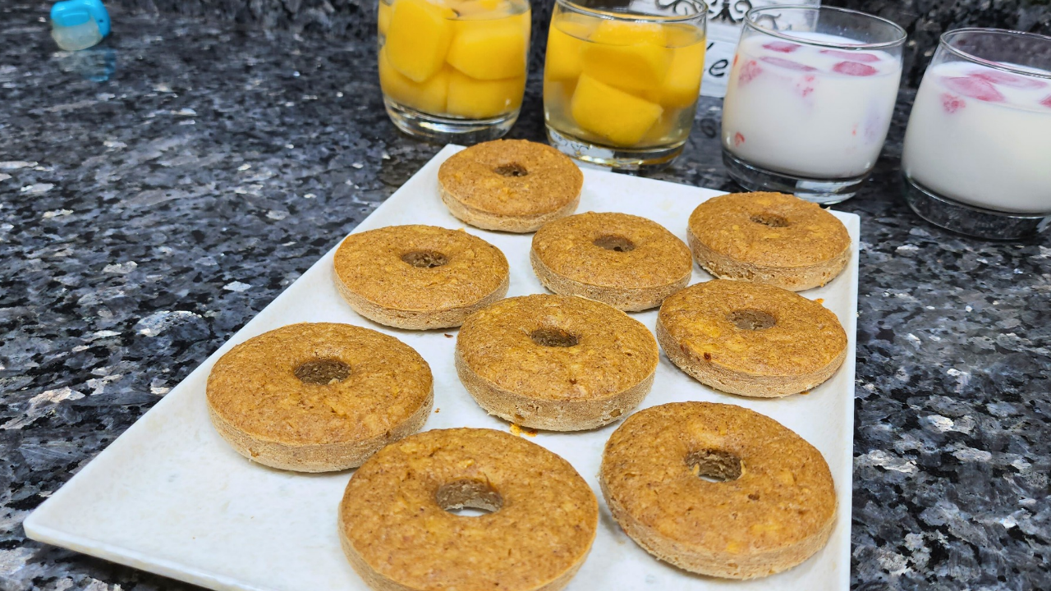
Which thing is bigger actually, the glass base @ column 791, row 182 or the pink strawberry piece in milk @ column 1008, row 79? glass base
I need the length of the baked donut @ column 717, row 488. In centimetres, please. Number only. 7.6
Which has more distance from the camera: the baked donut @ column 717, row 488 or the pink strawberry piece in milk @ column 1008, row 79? pink strawberry piece in milk
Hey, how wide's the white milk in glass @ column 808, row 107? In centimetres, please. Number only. 7.4
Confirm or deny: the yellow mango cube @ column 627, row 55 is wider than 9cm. No.
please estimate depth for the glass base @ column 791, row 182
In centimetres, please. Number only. 58.9
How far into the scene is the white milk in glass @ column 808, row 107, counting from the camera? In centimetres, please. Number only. 56.1
